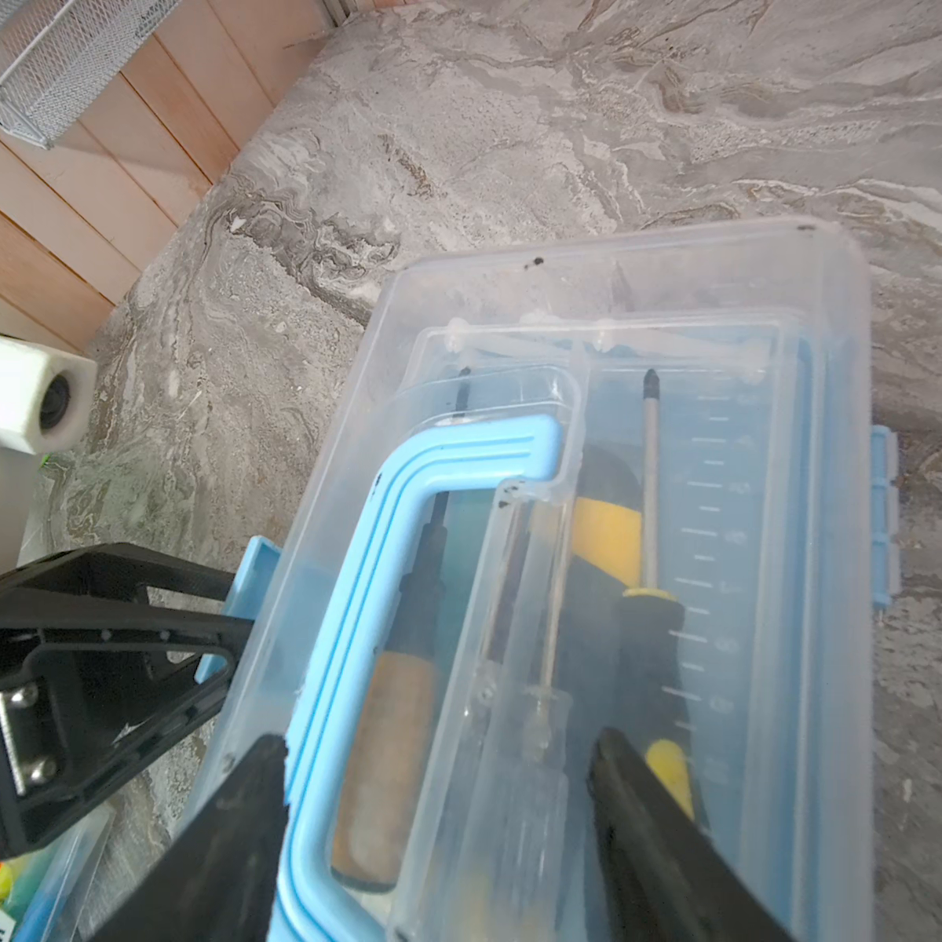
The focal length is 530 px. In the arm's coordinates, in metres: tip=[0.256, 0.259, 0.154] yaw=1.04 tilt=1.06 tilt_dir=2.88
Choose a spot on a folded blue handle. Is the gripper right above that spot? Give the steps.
Folded blue handle: pixel (348, 637)
Going straight down, the gripper lands at: (583, 775)
Error right in the image ~ -0.031 m
Error up in the image ~ 0.028 m
Image right, in the arm's axes = (cos(yaw), sin(yaw)) = (cos(1.04), sin(1.04)) = (0.506, 0.862)
Image up, in the arm's axes = (-sin(yaw), cos(yaw)) = (-0.862, 0.506)
Move = error right * image right + error up * image up = -0.031 * (0.506, 0.862) + 0.028 * (-0.862, 0.506) = (-0.040, -0.013) m
New position = tip + move = (0.256, 0.259) + (-0.040, -0.013) = (0.216, 0.246) m
Length of the move = sqrt((-0.040)**2 + (-0.013)**2) = 0.042 m
Lined up (within 0.02 m)? 0.042 >= 0.02, so no
